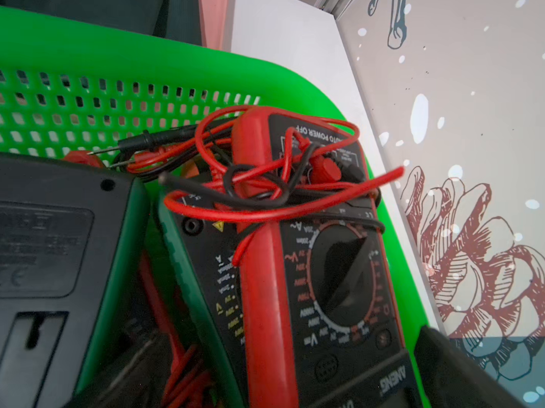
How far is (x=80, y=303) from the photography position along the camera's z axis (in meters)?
0.095

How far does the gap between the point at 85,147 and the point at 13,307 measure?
0.302ft

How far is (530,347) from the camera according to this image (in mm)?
271

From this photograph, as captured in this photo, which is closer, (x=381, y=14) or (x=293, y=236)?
(x=293, y=236)

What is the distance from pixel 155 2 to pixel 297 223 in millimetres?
261

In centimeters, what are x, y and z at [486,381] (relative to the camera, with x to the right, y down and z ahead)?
(5.5, 4.3, 6.4)

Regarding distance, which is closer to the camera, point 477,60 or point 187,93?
point 187,93

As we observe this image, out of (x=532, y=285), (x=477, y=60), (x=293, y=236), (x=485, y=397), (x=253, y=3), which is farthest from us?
(x=253, y=3)

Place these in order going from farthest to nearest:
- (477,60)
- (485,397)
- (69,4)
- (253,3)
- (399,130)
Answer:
1. (399,130)
2. (253,3)
3. (477,60)
4. (69,4)
5. (485,397)

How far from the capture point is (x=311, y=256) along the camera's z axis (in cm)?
11.2

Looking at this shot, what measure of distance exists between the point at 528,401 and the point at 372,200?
1.102 ft

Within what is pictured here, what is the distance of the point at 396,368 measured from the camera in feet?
0.405

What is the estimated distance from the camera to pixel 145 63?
134mm

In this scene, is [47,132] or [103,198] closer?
[103,198]

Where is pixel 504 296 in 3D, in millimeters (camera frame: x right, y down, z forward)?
(274, 102, 287)

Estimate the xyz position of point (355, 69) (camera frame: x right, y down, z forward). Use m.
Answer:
(0.152, -0.227, 0.449)

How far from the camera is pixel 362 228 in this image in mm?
135

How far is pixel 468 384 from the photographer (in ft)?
0.210

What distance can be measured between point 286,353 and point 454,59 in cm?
39.7

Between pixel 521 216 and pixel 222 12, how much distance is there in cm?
40.6

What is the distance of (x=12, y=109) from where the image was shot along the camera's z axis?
12.8 cm

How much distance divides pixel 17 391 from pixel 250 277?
0.244ft

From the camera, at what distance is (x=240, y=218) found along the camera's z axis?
0.313 feet
